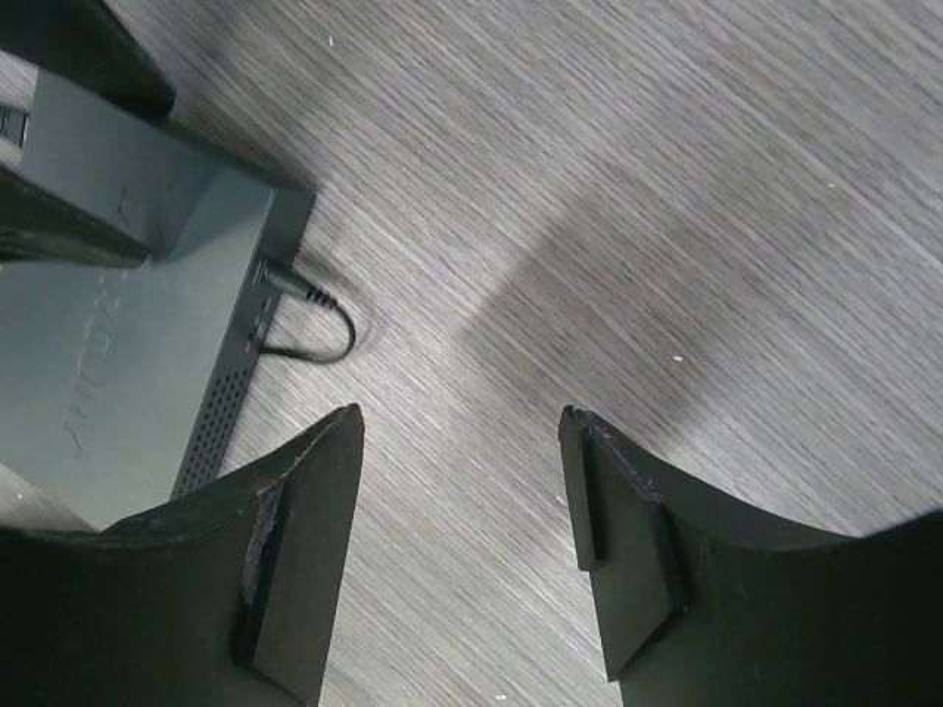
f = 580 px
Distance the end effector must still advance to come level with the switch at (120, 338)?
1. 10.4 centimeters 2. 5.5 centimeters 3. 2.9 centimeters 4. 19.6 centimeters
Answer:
2
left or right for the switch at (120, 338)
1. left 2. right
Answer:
1
